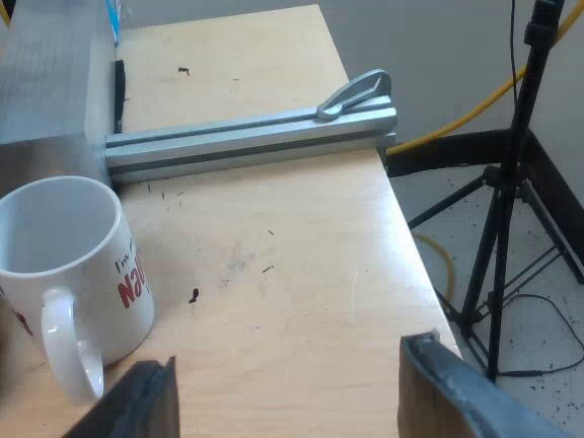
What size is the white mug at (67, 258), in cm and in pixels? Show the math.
Physical size: about 12.1 cm
Edges: (21, 188), (129, 352)
Apparent size = sqrt((129 - 21)^2 + (352 - 188)^2) = 196 px
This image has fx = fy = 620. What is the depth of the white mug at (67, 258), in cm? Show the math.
Distance = focal length * physical size / apparent size = 620 * 12.1 / 196 = 38.3 cm
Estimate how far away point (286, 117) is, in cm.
51.5
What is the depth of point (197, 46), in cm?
66.2
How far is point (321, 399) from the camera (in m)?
0.371
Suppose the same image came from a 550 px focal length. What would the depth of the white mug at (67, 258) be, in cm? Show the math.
Distance = focal length * physical size / apparent size = 550 * 12.1 / 196 = 34.0 cm
